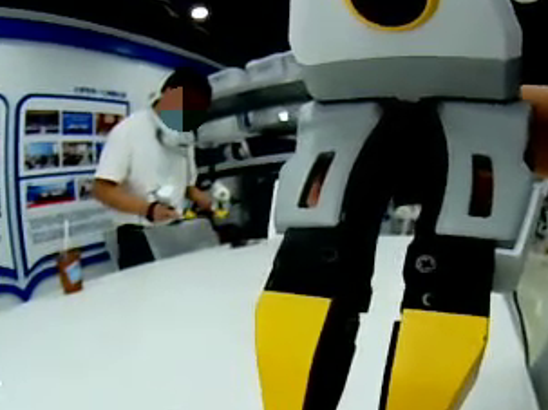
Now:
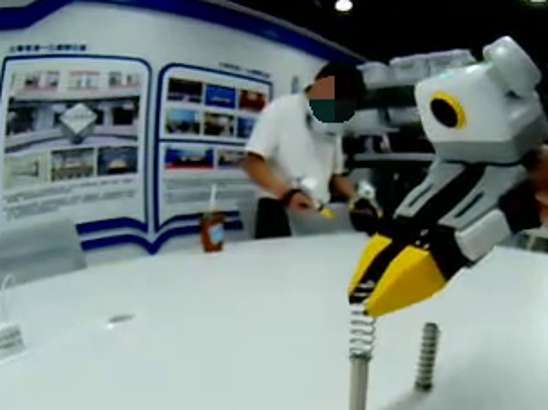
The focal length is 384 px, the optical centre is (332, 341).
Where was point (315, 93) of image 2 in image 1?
[163, 106]
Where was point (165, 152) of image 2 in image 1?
[26, 190]
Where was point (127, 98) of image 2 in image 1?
out of view
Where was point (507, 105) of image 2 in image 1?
moved
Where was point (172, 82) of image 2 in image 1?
[29, 114]
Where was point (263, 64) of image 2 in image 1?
[118, 83]
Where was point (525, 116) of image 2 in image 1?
moved
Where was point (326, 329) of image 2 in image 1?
[175, 367]
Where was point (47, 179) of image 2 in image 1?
out of view
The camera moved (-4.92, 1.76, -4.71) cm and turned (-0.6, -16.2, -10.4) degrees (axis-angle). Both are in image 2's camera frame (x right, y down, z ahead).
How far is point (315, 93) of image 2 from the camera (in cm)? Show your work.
In image 1: (163, 106)
Lens distortion: too large to triangulate
Estimated depth: about 124.9 cm
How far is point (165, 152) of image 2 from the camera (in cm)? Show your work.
In image 1: (26, 190)
Lens distortion: too large to triangulate
Estimated depth: about 205.4 cm
